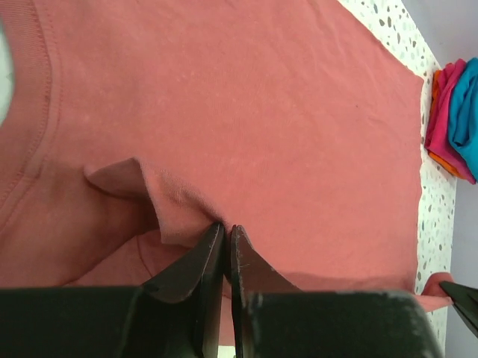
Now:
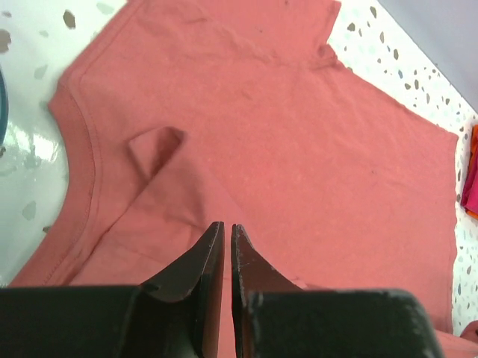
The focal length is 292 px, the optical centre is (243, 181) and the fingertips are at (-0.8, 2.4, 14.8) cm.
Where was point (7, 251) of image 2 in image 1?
out of view
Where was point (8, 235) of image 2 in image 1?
out of view
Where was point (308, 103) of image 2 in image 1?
[293, 22]
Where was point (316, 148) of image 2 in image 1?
[304, 74]
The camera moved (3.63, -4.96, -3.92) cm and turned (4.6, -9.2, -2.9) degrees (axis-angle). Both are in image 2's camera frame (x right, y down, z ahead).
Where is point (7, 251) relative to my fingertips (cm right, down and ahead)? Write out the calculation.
Match in image 1: out of view, so can't triangulate
Depth ≈ 20.0 cm
Right of the camera ≈ -16.5 cm
Down from the camera ≈ 4.9 cm
From the fingertips = (right, down, depth) - fingertips = (-16.5, 4.9, 20.0) - (-0.8, 2.4, 14.8) = (-15.7, 2.5, 5.2) cm
Between the fingers? no
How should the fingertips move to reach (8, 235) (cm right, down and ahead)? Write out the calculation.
Match in image 1: out of view, so can't triangulate
Depth ≈ 20.1 cm
Right of the camera ≈ -16.4 cm
Down from the camera ≈ 3.8 cm
From the fingertips = (right, down, depth) - fingertips = (-16.4, 3.8, 20.1) - (-0.8, 2.4, 14.8) = (-15.6, 1.4, 5.3) cm
Between the fingers? no
